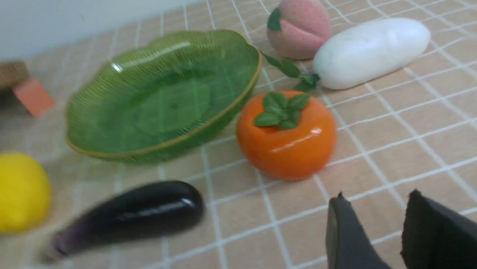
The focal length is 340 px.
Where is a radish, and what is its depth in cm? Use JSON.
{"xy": [378, 46], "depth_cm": 34.5}
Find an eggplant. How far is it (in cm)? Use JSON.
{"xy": [159, 209], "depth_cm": 27.7}
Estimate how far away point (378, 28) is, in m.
0.351
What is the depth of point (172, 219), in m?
0.276
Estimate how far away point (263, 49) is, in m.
0.490
